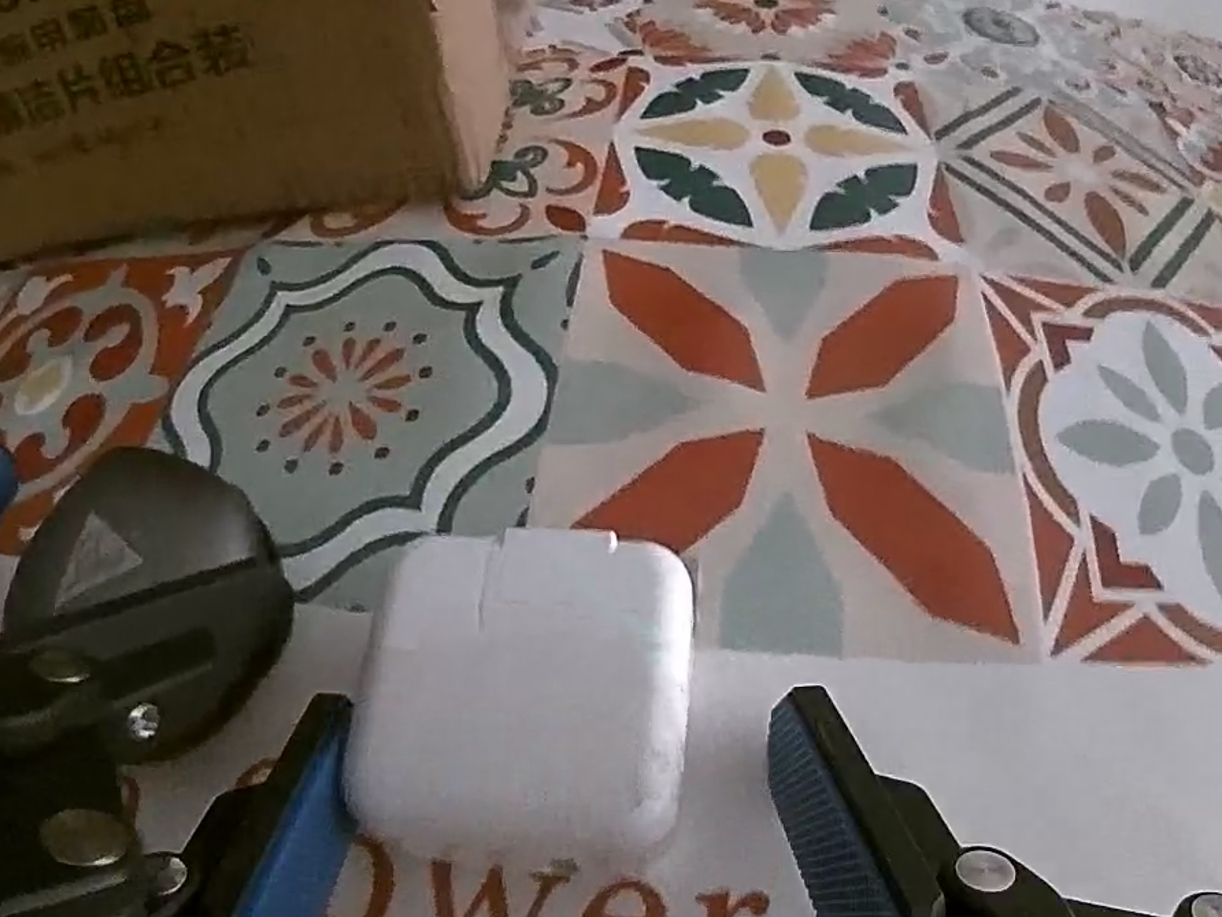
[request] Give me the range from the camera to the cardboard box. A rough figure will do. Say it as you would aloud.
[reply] Six inches
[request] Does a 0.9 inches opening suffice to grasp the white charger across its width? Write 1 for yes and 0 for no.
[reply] 0
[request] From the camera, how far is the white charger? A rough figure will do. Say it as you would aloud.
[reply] Four inches
